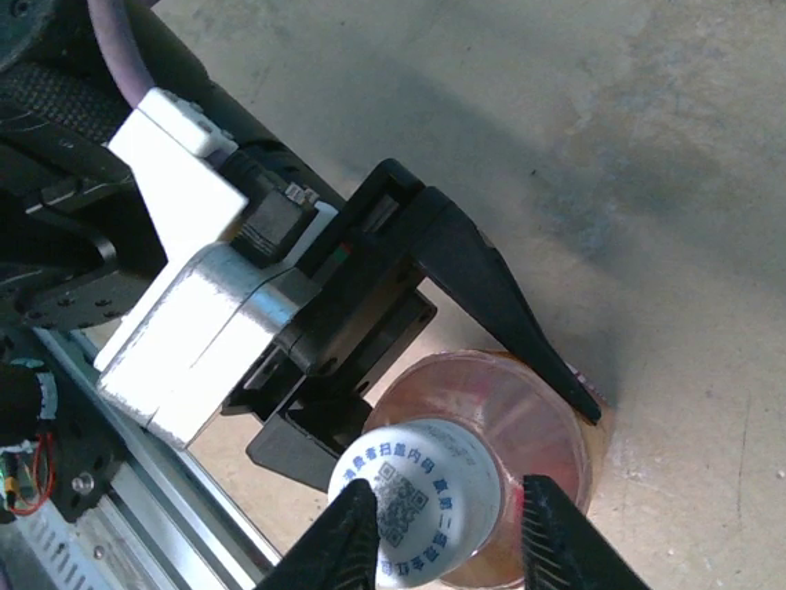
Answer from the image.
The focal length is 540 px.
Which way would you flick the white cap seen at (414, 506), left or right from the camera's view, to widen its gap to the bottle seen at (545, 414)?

Left

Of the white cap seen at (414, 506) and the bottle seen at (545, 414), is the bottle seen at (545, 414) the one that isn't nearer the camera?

Yes

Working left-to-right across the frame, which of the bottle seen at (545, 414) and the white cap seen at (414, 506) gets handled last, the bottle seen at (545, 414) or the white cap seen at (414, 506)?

The bottle

